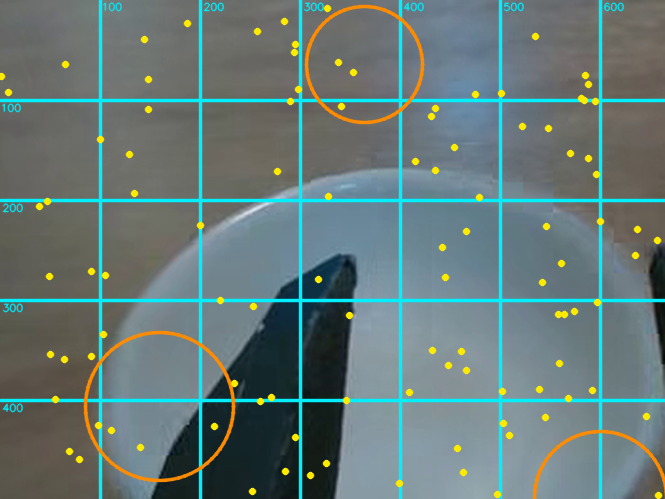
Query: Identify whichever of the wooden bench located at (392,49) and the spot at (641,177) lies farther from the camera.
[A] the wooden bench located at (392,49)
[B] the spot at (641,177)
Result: [A]
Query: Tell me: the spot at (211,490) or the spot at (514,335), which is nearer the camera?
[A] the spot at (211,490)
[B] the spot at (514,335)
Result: [A]
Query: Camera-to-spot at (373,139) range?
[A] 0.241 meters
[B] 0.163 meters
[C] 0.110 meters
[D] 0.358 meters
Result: [D]
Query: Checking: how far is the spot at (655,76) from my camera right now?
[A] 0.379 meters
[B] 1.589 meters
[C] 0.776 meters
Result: [A]
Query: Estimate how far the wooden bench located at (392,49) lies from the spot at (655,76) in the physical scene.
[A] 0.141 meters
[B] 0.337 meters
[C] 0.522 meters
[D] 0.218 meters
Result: [A]
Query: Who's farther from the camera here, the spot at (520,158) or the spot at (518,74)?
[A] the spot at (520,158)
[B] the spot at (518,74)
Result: [B]
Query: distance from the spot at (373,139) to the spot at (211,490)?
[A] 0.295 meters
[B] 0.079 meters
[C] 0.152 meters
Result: [A]
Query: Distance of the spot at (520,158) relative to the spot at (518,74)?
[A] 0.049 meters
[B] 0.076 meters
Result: [B]
